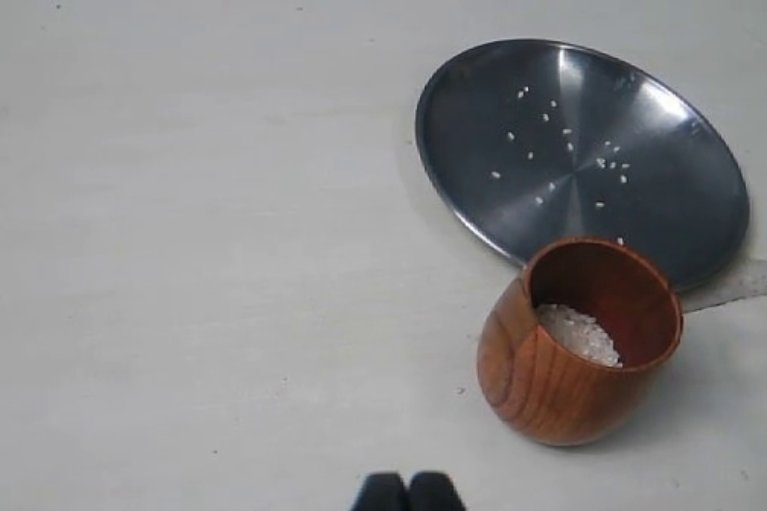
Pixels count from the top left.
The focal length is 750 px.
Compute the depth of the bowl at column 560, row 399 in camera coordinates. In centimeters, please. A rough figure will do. It's about 30cm away.
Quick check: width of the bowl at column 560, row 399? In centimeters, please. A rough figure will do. Probably around 7cm.
